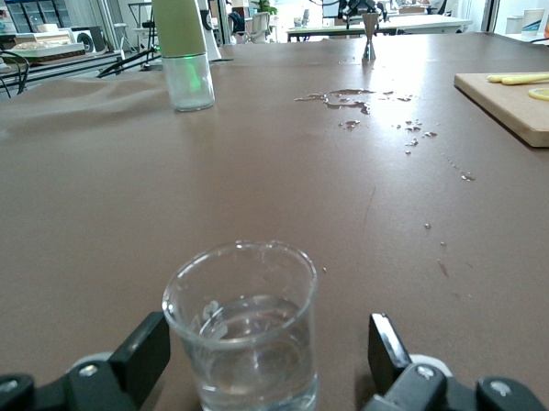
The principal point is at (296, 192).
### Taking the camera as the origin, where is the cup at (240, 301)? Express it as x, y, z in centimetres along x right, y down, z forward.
-2.9, 5.6, 18.2

